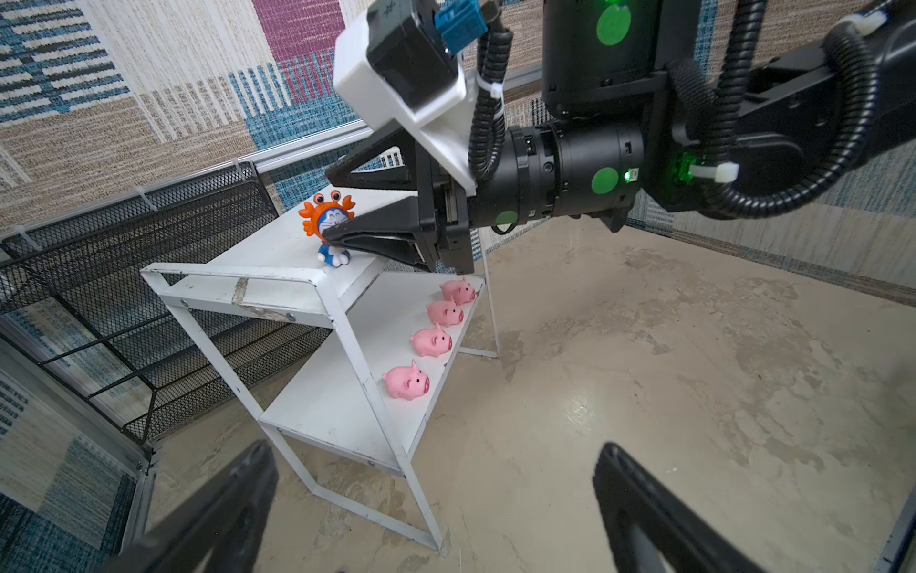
### How much does the wrist need to advance for the fingertips to be even with the orange-hooded figurine at (328, 222)?
0.164 metres

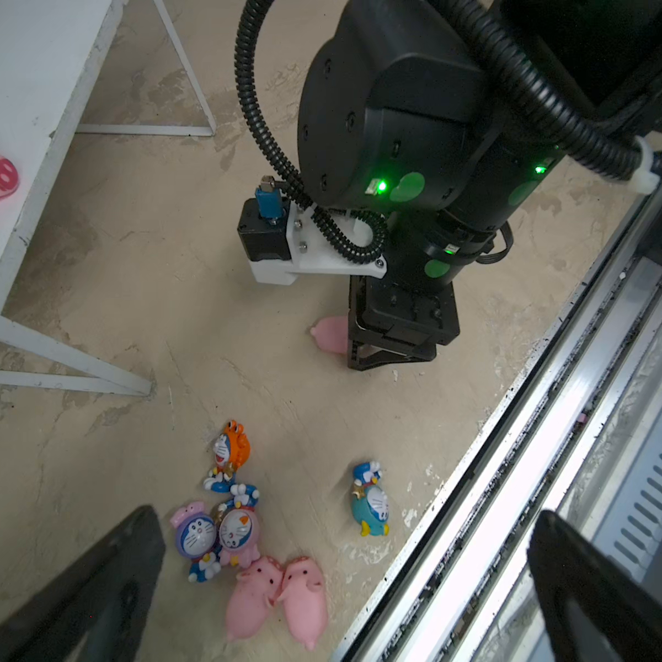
### How much does the wrist need to advance for the fingertips to be even with the purple-hood figurine at (195, 533)?
0.119 metres

